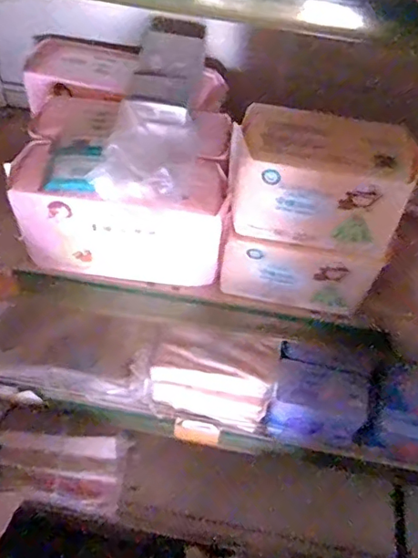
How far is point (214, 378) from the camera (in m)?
0.877
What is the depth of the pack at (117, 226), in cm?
63.0
